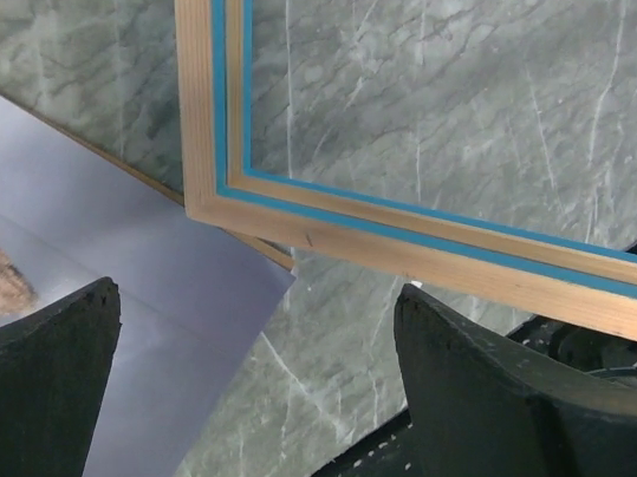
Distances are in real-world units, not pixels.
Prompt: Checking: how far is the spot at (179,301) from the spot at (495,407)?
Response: 0.172 m

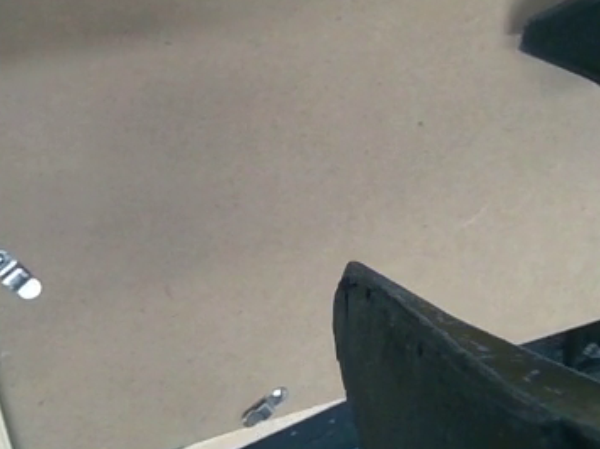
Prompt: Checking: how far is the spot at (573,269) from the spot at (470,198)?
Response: 0.076 m

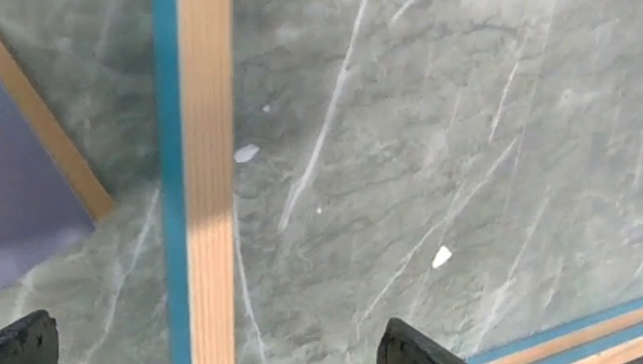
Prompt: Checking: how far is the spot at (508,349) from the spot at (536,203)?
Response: 0.076 m

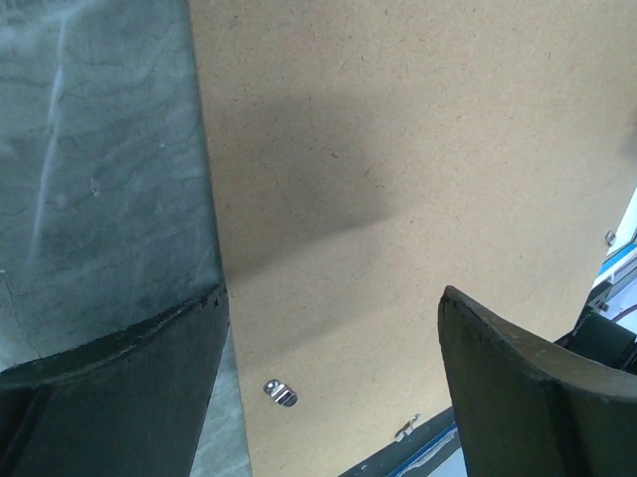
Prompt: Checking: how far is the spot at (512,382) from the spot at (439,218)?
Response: 0.130 m

